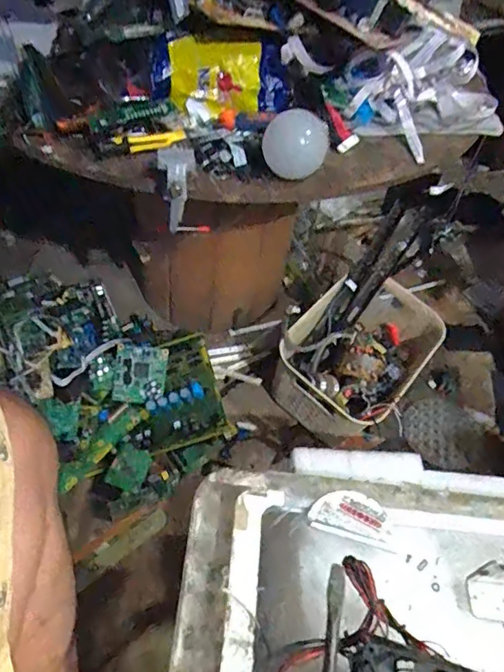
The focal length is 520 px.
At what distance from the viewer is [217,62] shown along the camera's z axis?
1.884 ft

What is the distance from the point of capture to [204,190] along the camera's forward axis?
1.718ft

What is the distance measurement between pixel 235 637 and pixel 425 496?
0.228m

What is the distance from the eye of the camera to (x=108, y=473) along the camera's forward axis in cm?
80.4

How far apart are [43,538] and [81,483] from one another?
0.421 m

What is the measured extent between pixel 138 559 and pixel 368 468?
39.1 centimetres

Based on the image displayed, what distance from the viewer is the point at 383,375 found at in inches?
33.59

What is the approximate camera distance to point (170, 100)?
0.574 meters

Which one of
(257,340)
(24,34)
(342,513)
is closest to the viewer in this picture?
(342,513)

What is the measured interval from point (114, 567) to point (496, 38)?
1540 mm

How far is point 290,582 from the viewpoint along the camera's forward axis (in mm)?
449

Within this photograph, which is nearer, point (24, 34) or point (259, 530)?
point (259, 530)

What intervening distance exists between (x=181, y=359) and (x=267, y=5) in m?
0.527

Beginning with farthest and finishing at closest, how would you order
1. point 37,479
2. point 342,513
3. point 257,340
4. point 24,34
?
point 257,340, point 24,34, point 342,513, point 37,479

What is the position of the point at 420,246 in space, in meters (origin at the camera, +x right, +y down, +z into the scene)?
(0.399, -0.212, 1.240)

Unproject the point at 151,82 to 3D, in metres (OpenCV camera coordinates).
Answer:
(-0.107, -0.271, 0.559)

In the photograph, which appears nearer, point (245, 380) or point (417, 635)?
point (417, 635)

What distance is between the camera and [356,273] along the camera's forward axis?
3.021 ft

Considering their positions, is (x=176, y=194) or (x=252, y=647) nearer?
(x=252, y=647)

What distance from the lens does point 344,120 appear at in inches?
24.24

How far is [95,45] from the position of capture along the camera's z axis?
56.2cm

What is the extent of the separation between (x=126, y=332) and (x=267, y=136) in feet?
1.749

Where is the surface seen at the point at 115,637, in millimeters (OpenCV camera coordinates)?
(-180, 399, 673)
